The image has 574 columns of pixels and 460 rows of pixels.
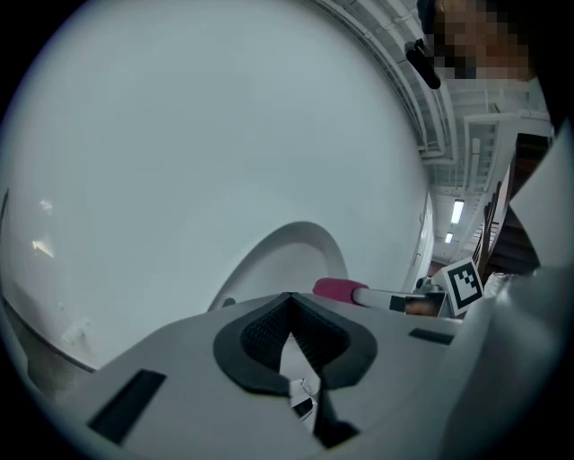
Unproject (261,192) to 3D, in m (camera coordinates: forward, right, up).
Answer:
(0.253, -0.050, 0.071)

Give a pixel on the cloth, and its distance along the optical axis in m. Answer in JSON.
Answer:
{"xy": [336, 289], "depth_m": 0.202}

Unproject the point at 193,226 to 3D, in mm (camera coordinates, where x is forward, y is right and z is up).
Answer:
(189, -149, 4)

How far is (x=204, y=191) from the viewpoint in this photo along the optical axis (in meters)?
0.194

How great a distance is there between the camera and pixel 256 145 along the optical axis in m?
0.241

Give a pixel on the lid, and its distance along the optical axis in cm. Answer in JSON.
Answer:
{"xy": [288, 253], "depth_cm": 26.2}

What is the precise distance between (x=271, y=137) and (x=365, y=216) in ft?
1.423

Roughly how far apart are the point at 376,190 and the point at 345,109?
35.9 centimetres

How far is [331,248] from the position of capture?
12.37 inches

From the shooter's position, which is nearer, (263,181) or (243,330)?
(243,330)

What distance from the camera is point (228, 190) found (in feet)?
0.707

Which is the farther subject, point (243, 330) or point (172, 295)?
point (172, 295)

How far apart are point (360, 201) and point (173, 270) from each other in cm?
55.8

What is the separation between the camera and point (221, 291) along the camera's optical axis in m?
0.180

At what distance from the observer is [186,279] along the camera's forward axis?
0.588ft

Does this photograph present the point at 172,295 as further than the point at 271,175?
No

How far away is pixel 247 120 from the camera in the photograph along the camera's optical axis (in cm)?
22.6

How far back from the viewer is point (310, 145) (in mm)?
322

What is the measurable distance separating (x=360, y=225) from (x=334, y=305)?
0.463 meters
